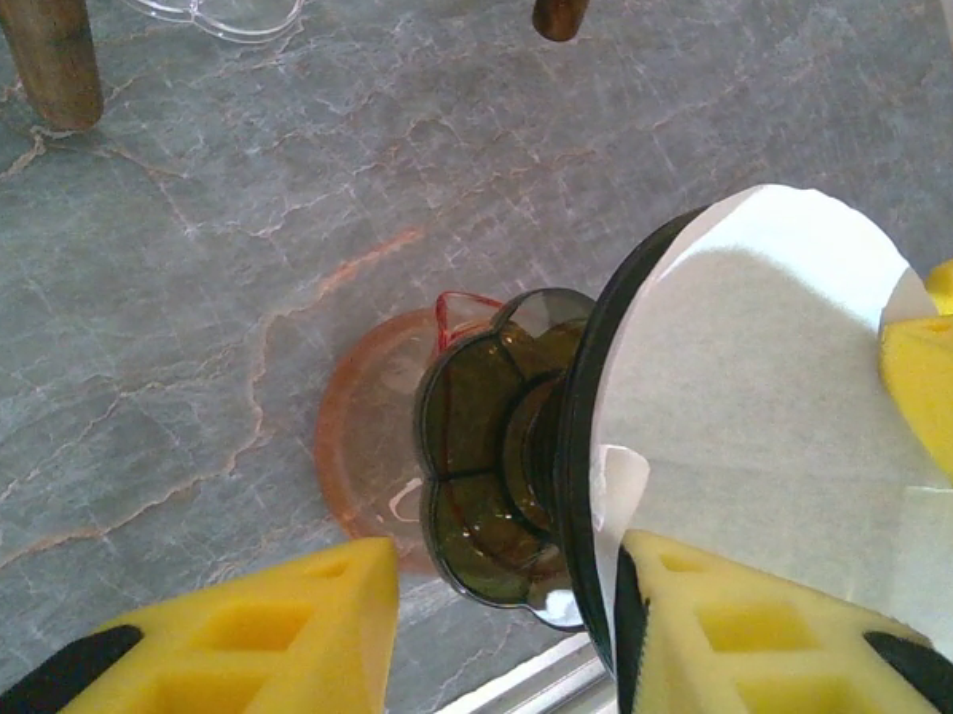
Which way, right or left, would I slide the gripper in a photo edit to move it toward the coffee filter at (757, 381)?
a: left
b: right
b
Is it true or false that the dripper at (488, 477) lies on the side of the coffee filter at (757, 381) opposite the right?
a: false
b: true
b
